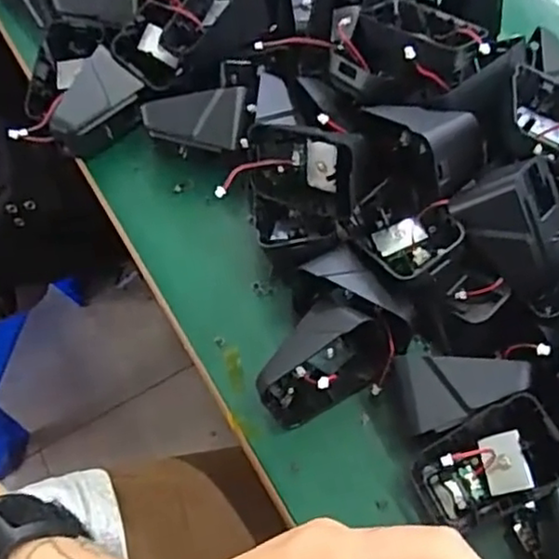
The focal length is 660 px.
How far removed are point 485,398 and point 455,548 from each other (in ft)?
0.414

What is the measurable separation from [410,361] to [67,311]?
1.051 m

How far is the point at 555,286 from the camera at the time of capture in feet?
1.091

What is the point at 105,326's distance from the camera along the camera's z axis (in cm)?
123.5

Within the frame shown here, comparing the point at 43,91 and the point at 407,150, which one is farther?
the point at 43,91

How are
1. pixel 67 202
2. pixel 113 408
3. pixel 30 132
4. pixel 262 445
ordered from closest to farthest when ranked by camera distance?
pixel 262 445
pixel 30 132
pixel 67 202
pixel 113 408

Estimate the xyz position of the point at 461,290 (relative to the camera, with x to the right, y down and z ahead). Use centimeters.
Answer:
(9.6, 0.6, 34.4)

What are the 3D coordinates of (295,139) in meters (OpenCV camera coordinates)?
(0.009, -0.077, 0.377)

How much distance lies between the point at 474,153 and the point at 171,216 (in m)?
0.198

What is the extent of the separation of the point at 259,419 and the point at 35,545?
0.417ft

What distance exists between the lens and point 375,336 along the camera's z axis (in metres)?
0.341

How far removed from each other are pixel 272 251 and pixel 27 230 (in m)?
0.451

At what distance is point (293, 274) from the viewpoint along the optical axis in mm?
355

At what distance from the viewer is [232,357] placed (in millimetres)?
374

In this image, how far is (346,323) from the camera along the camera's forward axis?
32.5cm

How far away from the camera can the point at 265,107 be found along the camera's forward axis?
41.7cm

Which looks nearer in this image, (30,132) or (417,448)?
(417,448)

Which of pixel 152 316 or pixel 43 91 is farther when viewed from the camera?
pixel 152 316

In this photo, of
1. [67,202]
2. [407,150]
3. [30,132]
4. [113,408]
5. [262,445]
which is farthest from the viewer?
[113,408]

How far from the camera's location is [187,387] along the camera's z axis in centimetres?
117.1

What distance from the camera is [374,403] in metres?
0.346

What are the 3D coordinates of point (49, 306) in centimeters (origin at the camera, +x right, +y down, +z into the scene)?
(-42.3, 5.2, 125.9)
